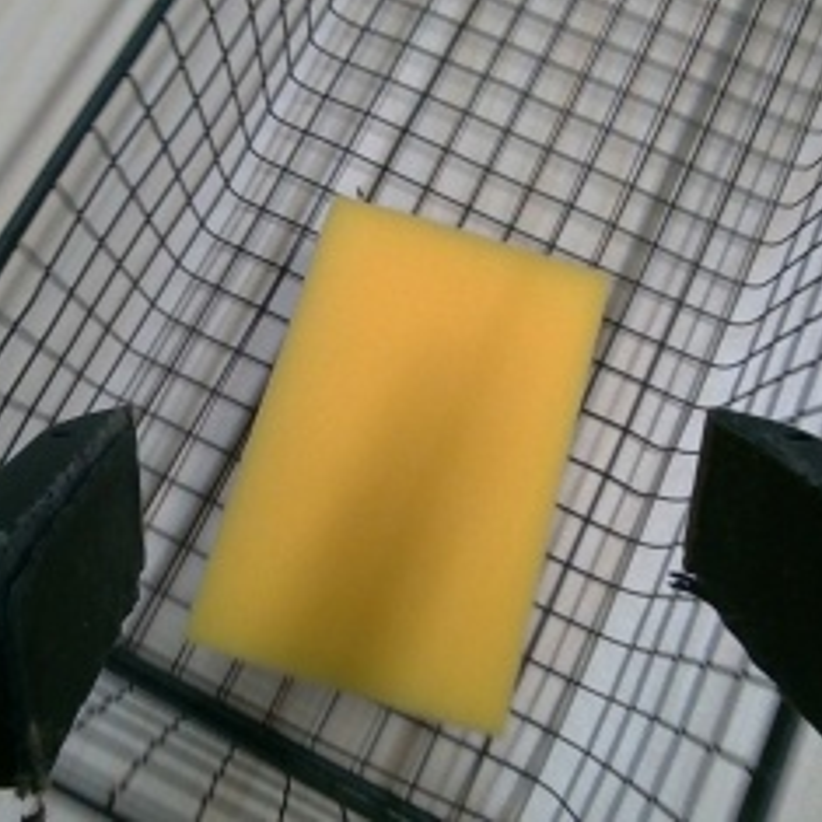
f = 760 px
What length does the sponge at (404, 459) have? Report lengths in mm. Roughly 100 millimetres
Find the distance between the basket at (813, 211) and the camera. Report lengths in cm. Roughly 21.4 centimetres
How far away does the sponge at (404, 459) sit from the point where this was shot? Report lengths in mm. Roughly 161 millimetres
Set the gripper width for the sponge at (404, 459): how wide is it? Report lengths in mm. Roughly 65 millimetres
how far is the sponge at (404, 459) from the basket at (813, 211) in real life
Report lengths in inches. Roughly 5.8 inches
